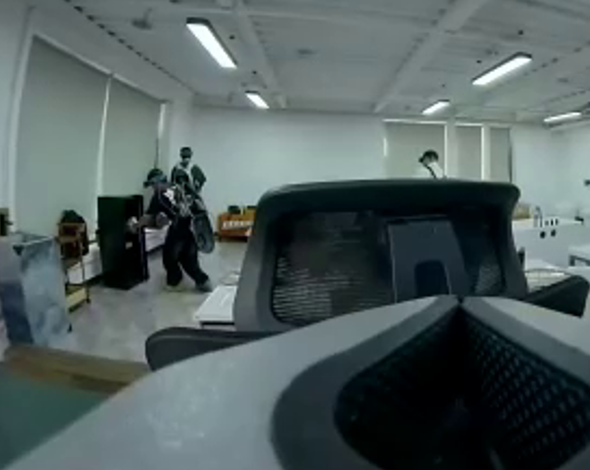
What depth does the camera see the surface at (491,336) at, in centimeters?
9
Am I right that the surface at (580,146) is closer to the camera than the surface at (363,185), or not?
no
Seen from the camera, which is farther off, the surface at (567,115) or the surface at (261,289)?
surface at (567,115)
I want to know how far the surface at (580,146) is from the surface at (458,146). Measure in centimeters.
207
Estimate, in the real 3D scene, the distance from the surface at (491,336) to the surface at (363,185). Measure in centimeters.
20
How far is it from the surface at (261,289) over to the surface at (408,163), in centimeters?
501
